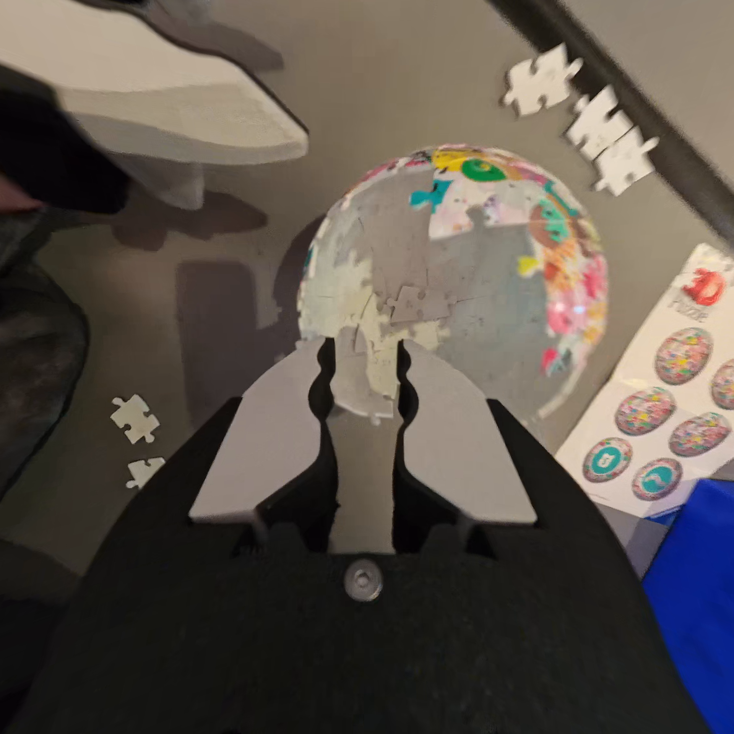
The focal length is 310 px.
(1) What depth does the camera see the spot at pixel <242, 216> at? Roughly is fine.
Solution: about 19 cm
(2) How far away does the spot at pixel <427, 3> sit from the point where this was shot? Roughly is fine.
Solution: about 16 cm
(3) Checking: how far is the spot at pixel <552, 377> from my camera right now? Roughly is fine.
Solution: about 10 cm
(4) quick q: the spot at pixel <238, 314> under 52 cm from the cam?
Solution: yep
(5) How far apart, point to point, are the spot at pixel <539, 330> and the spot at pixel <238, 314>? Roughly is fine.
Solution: about 19 cm
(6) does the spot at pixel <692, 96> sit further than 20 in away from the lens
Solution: nope
